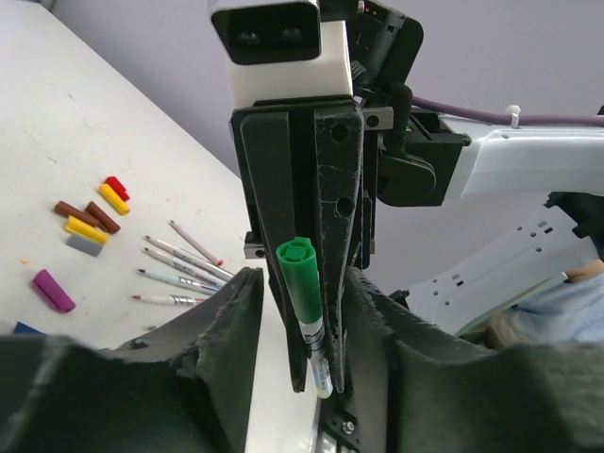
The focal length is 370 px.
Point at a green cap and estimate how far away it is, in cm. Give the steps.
Position in the image: (296, 255)
Endpoints: (286, 285), (317, 276)
Size in pixels = √((317 − 286)² + (285 − 276)²) = 32 px
Physical size ≈ 1.1 cm
Depth = focal length × physical size ÷ size in pixels = 370 × 1.1 ÷ 32 = 12.7 cm
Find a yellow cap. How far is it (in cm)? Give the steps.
Position in the image: (108, 192)
Endpoints: (100, 186), (127, 212)
Size in pixels = √((127 − 100)² + (212 − 186)²) = 37 px
Physical size ≈ 4.3 cm
Depth = focal length × physical size ÷ size in pixels = 370 × 4.3 ÷ 37 = 43.0 cm
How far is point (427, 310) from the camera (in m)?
0.43
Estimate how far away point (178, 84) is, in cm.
68.3
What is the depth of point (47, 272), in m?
0.31
